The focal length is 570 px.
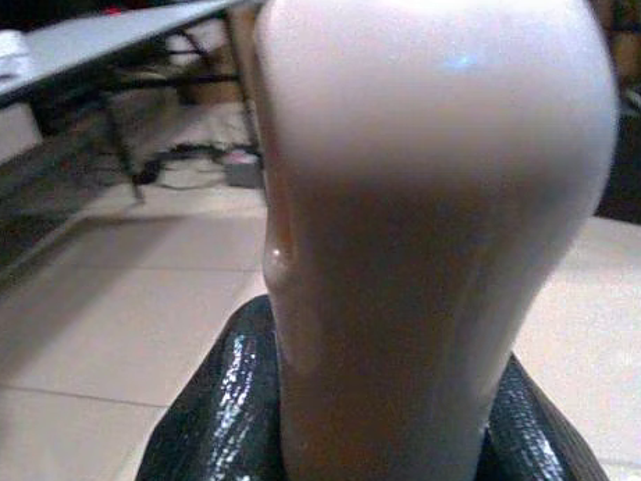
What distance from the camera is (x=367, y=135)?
5.2 centimetres

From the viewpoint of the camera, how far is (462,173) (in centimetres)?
5.3

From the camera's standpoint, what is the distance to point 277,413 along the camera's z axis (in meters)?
0.060

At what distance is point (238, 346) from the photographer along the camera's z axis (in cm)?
6.8

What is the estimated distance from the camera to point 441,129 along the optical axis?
0.051m

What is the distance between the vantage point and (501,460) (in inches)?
2.30

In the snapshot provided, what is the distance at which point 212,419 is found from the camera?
0.061 meters

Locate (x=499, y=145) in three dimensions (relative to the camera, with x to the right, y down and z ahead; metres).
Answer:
(0.017, -0.009, 0.053)

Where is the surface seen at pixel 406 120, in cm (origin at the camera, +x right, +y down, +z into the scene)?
(0.8, -1.1, 5.1)

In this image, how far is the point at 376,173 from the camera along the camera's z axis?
0.054 metres

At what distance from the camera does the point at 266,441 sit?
5.9cm
